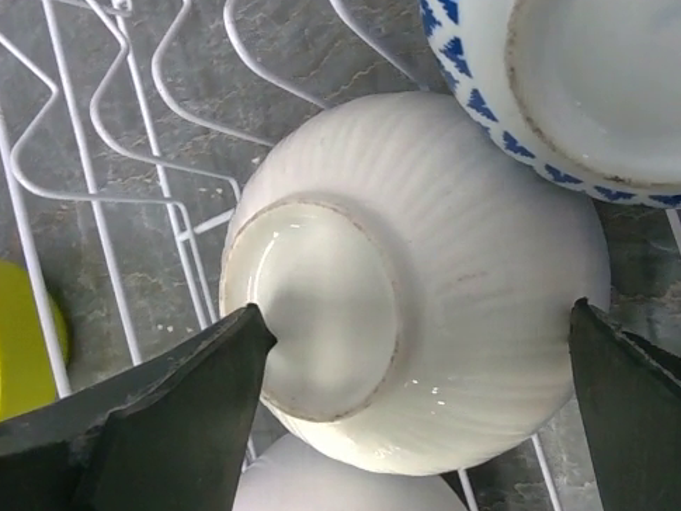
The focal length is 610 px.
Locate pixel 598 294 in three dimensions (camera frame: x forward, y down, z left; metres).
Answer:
(0.153, 0.010, -0.068)

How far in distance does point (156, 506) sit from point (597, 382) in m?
0.084

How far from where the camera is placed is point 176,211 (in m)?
0.307

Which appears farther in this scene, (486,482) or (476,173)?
(486,482)

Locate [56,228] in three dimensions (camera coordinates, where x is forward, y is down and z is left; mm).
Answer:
(364, -16, 158)

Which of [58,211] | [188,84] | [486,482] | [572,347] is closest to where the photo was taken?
[572,347]

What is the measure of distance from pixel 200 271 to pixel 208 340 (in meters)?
0.184

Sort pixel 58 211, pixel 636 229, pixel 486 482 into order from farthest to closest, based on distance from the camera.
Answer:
pixel 58 211
pixel 486 482
pixel 636 229

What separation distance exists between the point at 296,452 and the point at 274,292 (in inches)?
3.06

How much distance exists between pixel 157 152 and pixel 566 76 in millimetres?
249

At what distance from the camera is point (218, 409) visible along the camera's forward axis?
0.116 m

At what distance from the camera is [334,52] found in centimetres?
24.6

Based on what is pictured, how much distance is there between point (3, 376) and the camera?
0.312 m

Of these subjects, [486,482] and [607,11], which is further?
[486,482]

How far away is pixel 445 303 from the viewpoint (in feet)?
0.453

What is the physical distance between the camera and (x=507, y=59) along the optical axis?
9.9 centimetres

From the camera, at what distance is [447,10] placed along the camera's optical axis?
4.13 inches

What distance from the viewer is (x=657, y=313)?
7.19 inches

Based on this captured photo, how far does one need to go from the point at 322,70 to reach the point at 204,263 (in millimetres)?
108

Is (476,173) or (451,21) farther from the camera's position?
(476,173)

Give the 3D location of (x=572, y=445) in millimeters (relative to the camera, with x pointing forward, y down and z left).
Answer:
(202, 66, -80)

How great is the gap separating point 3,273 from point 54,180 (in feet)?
0.190

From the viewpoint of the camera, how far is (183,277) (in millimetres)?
308
